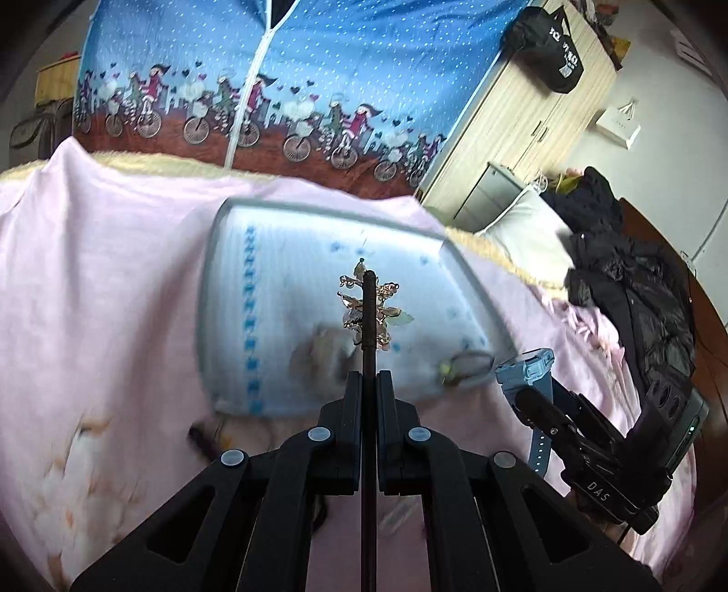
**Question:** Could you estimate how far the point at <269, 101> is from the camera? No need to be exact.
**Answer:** 66 cm

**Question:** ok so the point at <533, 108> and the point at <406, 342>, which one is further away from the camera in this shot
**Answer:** the point at <533, 108>

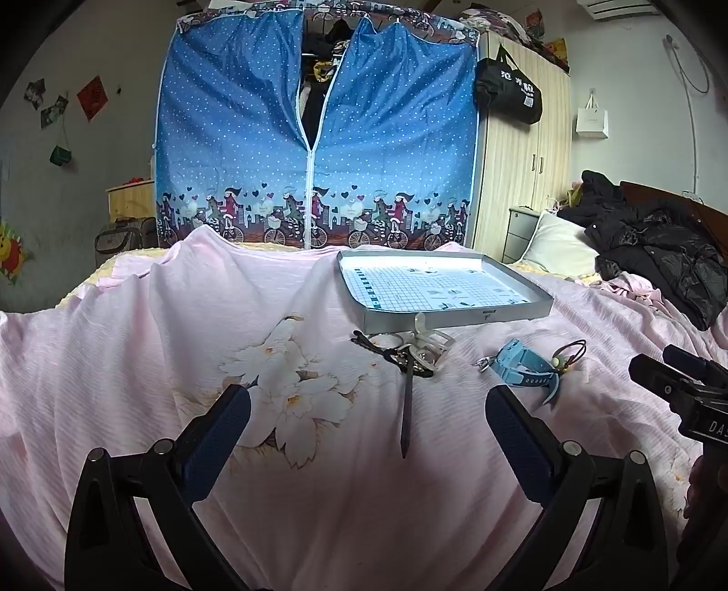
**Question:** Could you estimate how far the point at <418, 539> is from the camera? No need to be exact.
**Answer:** 11 cm

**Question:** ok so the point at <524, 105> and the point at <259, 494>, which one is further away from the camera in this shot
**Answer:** the point at <524, 105>

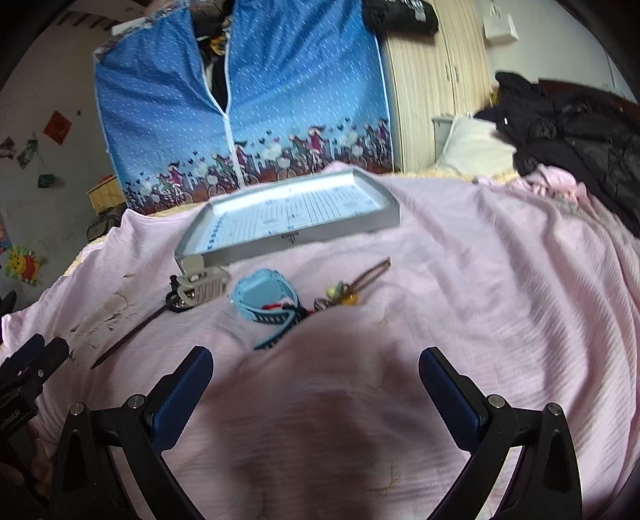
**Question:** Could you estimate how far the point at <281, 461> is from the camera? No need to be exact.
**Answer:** 11 cm

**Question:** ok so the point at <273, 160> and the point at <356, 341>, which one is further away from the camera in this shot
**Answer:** the point at <273, 160>

